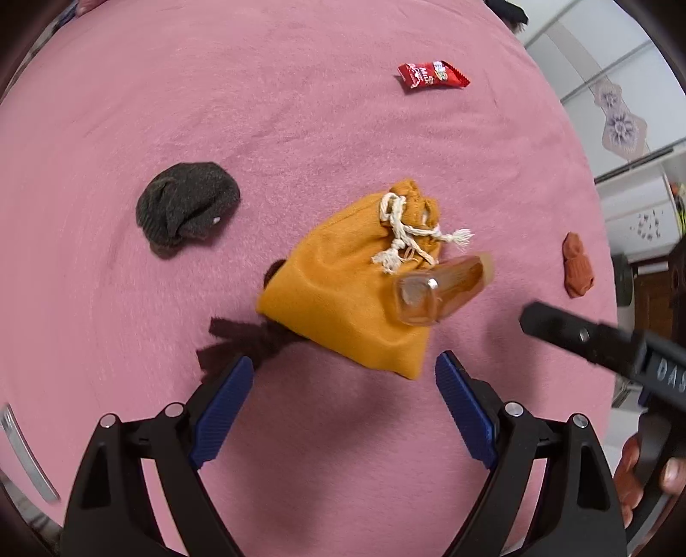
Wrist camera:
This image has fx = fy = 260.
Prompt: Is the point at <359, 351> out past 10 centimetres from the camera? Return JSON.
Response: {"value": true}

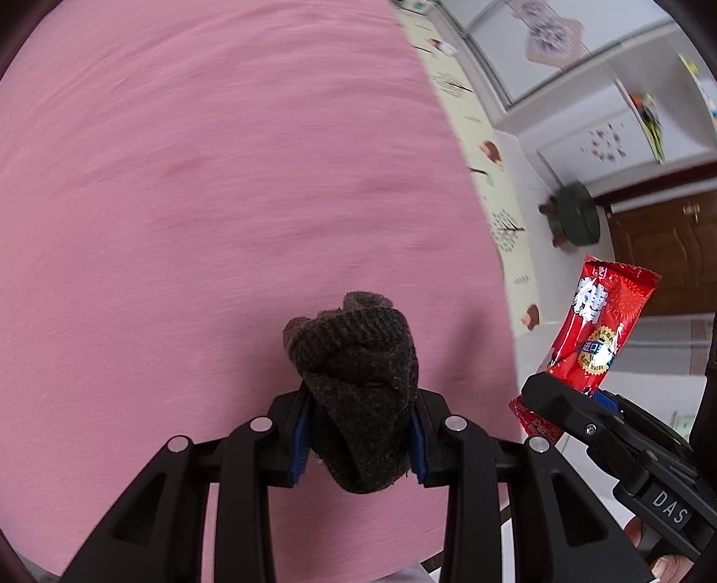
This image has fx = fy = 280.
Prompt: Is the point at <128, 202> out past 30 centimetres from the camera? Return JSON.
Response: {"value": false}

